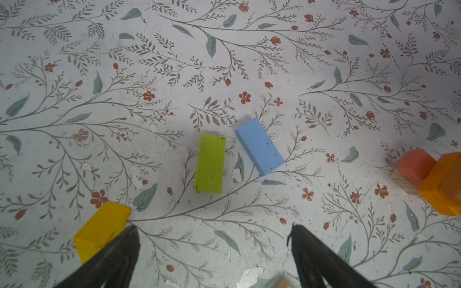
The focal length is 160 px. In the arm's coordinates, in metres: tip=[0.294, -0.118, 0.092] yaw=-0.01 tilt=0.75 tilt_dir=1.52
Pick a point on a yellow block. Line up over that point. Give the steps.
Yellow block: pixel (104, 226)
Where the gripper would land: (212, 215)
Offset right in the picture ~ -0.104 m
Offset up in the picture ~ -0.005 m
Picture right, in the arm's axes = (cos(yaw), sin(yaw)) = (cos(-0.01), sin(-0.01)) = (1.000, -0.010)
Picture up, in the arm's axes = (-sin(yaw), cos(yaw)) = (0.010, 1.000)
Move = offset right * picture right + offset up * picture up = -0.104 * (1.000, -0.010) + (-0.005) * (0.010, 1.000) = (-0.104, -0.004) m
Goal = tip + move = (0.294, -0.118) + (-0.104, -0.004) = (0.190, -0.122) m
Distance to move = sqrt((-0.104)**2 + (-0.004)**2) = 0.104 m
Lined up before the move (within 0.02 m)? 0.104 >= 0.02, so no
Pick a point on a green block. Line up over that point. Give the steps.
Green block: pixel (210, 167)
Where the gripper would land: (212, 215)
Offset right in the picture ~ -0.002 m
Offset up in the picture ~ 0.049 m
Picture right, in the arm's axes = (cos(yaw), sin(yaw)) = (cos(-0.01), sin(-0.01)) = (1.000, -0.010)
Picture up, in the arm's axes = (-sin(yaw), cos(yaw)) = (0.010, 1.000)
Move = offset right * picture right + offset up * picture up = -0.002 * (1.000, -0.010) + 0.049 * (0.010, 1.000) = (-0.002, 0.049) m
Goal = tip + move = (0.294, -0.118) + (-0.002, 0.049) = (0.292, -0.069) m
Distance to move = sqrt((-0.002)**2 + 0.049**2) = 0.049 m
Lined up before the move (within 0.02 m)? 0.049 >= 0.02, so no
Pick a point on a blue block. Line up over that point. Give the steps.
Blue block: pixel (264, 155)
Where the gripper would land: (212, 215)
Offset right in the picture ~ 0.059 m
Offset up in the picture ~ 0.062 m
Picture right, in the arm's axes = (cos(yaw), sin(yaw)) = (cos(-0.01), sin(-0.01)) = (1.000, -0.010)
Picture up, in the arm's axes = (-sin(yaw), cos(yaw)) = (0.010, 1.000)
Move = offset right * picture right + offset up * picture up = 0.059 * (1.000, -0.010) + 0.062 * (0.010, 1.000) = (0.060, 0.061) m
Goal = tip + move = (0.294, -0.118) + (0.060, 0.061) = (0.354, -0.057) m
Distance to move = sqrt(0.060**2 + 0.061**2) = 0.086 m
Lined up before the move (within 0.02 m)? 0.086 >= 0.02, so no
